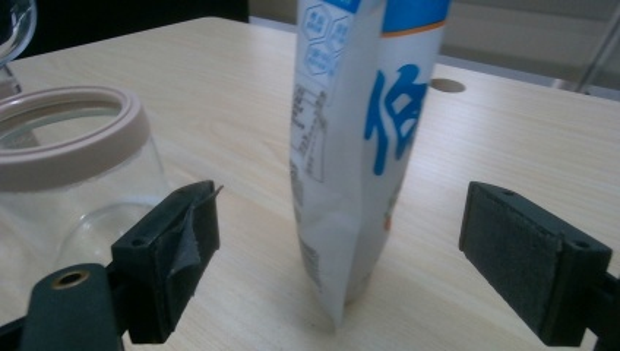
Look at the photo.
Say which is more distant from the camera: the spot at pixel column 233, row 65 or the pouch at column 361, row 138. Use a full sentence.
Checking the spot at pixel column 233, row 65 against the pouch at column 361, row 138, the farther from the camera turns out to be the spot at pixel column 233, row 65.
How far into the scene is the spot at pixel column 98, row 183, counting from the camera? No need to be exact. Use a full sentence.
The camera is separated from the spot at pixel column 98, row 183 by 15 cm.
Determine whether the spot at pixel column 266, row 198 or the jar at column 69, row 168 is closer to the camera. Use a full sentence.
Comparing the spot at pixel column 266, row 198 and the jar at column 69, row 168, the smaller distance from the camera belongs to the jar at column 69, row 168.
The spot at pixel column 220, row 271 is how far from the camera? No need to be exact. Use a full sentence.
The estimated depth of the spot at pixel column 220, row 271 from the camera is 20 cm.
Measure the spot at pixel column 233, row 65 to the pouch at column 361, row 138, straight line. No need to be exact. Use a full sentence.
The vector from the spot at pixel column 233, row 65 to the pouch at column 361, row 138 has a length of 40 cm.
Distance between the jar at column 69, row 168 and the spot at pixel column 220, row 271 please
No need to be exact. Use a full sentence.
distance from the jar at column 69, row 168 to the spot at pixel column 220, row 271 is roughly 10 cm
